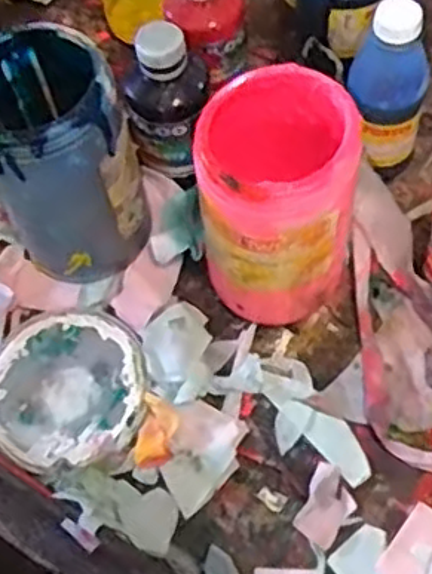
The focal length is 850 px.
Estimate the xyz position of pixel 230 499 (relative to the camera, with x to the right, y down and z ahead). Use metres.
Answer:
(0.010, 0.136, 0.546)

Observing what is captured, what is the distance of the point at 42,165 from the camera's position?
0.493 meters

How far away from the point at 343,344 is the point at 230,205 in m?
0.177

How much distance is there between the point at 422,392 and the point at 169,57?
0.276m

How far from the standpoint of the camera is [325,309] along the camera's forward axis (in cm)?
59.4

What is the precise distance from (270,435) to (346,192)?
0.583 ft

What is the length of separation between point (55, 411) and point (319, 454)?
0.587 ft

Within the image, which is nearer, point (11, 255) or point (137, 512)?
point (137, 512)

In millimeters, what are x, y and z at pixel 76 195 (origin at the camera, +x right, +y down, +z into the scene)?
(-87, -58, 531)

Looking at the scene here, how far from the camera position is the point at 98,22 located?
73.9 centimetres

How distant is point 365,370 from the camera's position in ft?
1.859

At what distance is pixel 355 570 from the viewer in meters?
0.516

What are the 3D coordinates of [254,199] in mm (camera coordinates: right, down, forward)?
(21, -47, 454)

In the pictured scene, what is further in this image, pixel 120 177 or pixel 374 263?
pixel 374 263

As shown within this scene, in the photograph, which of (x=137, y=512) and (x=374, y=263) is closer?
(x=137, y=512)

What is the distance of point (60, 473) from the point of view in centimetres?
53.8

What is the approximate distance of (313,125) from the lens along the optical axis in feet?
1.682

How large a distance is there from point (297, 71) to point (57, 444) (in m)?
0.285

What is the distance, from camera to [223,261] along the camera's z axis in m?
0.536

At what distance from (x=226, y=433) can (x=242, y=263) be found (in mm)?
114

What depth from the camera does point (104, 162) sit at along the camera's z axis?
1.703 ft
